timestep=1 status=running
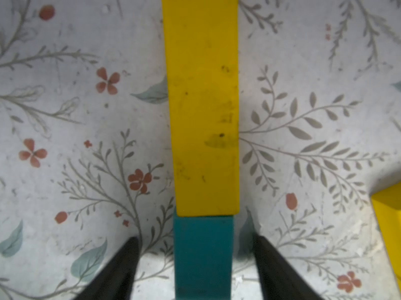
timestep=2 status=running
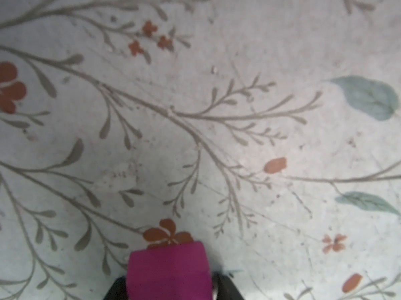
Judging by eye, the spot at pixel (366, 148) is 8.7 centimetres from the camera.
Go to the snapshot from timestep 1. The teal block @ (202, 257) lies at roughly 8.1 centimetres from the camera.
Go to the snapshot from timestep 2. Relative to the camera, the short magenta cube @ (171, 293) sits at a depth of 7.5 centimetres.
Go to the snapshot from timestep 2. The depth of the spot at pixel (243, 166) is 8.1 centimetres.
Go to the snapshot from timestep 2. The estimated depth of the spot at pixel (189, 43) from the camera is 6.6 centimetres.
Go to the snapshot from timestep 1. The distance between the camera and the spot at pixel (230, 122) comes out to 7.1 centimetres.
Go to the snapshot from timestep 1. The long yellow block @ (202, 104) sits 6.9 centimetres from the camera.
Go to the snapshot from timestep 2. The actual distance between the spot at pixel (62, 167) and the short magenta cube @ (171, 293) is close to 5.5 centimetres.
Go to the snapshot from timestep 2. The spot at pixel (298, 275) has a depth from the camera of 10.1 centimetres.
